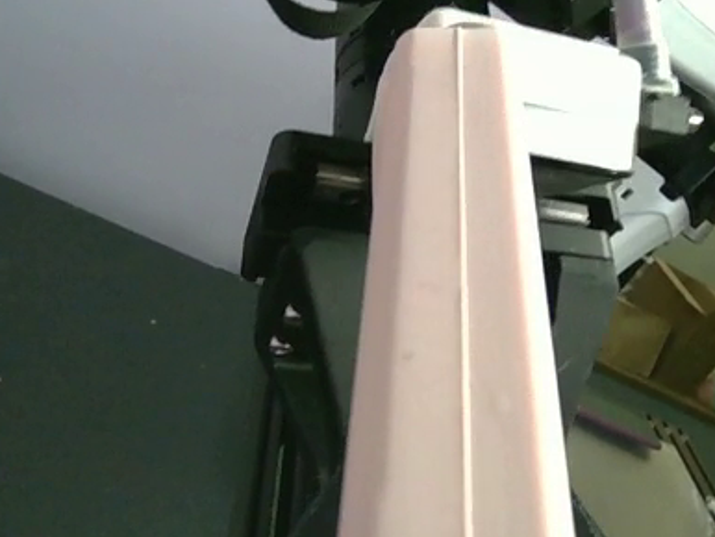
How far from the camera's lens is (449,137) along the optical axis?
0.100m

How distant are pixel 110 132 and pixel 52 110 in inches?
2.09

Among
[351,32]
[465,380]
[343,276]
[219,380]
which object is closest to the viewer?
[465,380]

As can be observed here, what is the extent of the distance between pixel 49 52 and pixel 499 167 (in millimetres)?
673

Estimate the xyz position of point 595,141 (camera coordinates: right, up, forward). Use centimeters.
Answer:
(4.6, 2.5, 13.7)

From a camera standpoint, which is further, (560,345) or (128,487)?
(128,487)

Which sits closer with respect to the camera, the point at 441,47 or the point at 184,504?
the point at 441,47

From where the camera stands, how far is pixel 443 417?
3.00 inches

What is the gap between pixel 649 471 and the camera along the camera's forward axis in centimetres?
84.0

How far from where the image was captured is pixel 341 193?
0.191 metres

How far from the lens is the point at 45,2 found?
2.140 ft

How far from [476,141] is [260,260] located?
0.420 feet

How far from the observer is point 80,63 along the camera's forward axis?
678 mm

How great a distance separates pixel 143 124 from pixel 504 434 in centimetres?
68.4

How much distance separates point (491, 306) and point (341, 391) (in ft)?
0.295

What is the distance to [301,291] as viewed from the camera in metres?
0.178

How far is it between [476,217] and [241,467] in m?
0.492

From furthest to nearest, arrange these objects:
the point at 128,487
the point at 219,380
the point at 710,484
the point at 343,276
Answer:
1. the point at 710,484
2. the point at 219,380
3. the point at 128,487
4. the point at 343,276

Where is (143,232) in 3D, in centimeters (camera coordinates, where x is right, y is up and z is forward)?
(-21.2, 3.7, 75.7)

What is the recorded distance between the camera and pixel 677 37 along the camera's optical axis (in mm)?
323

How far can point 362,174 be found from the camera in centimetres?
19.0

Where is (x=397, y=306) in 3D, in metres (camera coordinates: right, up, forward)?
(0.005, -0.004, 0.084)
